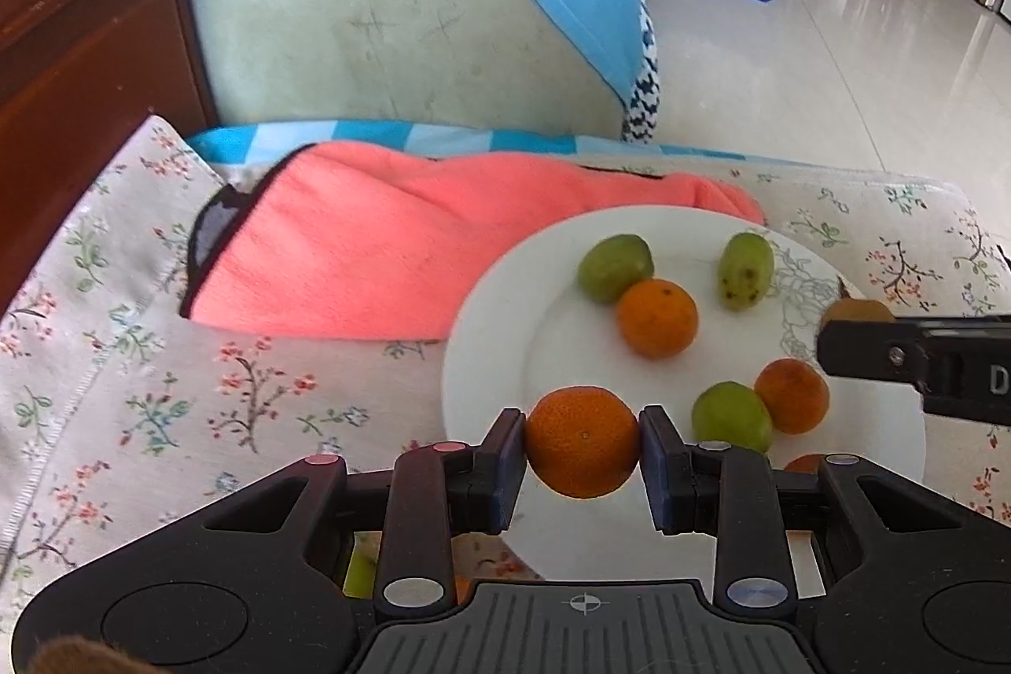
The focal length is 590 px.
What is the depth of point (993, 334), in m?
0.102
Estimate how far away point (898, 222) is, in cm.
34.9
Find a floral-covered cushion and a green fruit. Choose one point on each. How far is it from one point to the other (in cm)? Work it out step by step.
Floral-covered cushion: at (115, 366), depth ~ 22.2 cm
Green fruit: at (733, 418), depth ~ 20.5 cm
Offset in the image plane ~ 29.0 cm
Depth offset = 22.2 - 20.5 = 1.7 cm
Distance = sqrt(offset in the image plane**2 + depth offset**2) = sqrt(29.0**2 + 1.7**2) = 29.0 cm
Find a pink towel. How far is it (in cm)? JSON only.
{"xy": [398, 241], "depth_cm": 25.8}
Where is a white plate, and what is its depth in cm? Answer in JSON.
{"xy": [501, 319], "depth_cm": 24.7}
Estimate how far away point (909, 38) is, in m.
1.588
